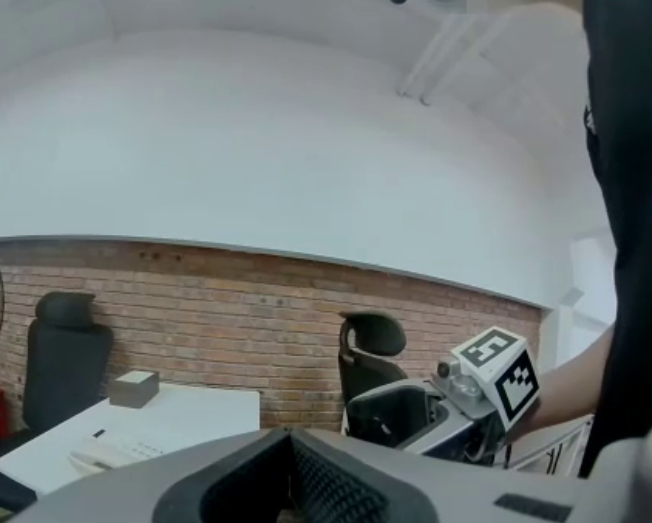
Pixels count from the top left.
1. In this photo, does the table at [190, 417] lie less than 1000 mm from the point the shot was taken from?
Yes.
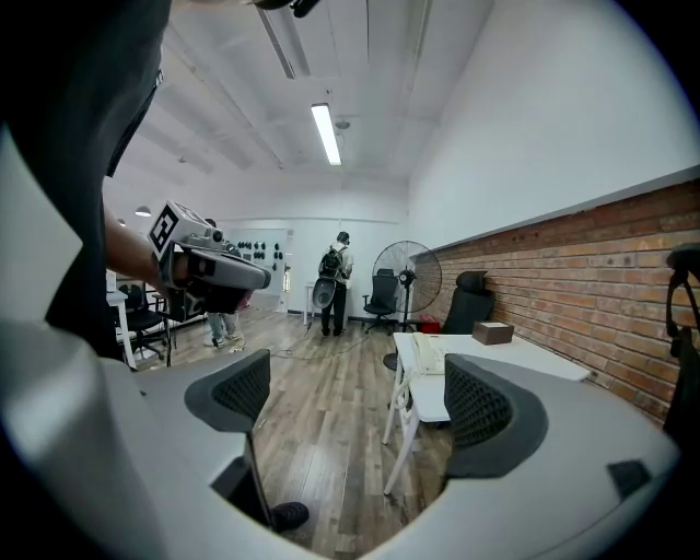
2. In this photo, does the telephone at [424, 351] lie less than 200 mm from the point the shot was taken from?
No.
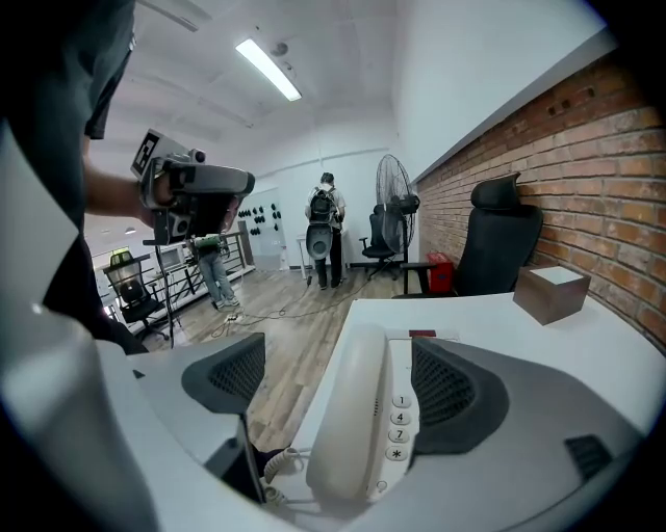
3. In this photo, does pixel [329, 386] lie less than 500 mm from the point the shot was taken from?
Yes.
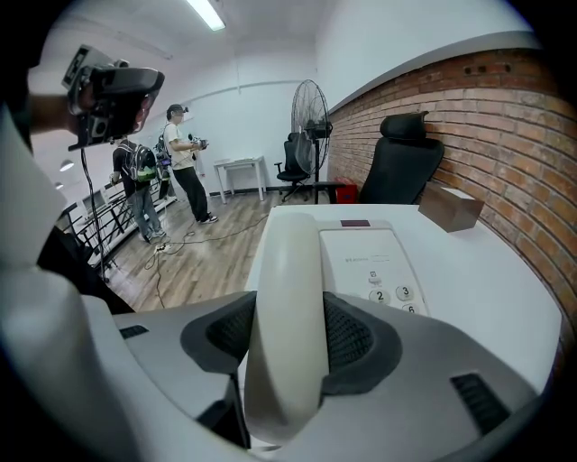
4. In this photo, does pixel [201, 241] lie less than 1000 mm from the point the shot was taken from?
No.
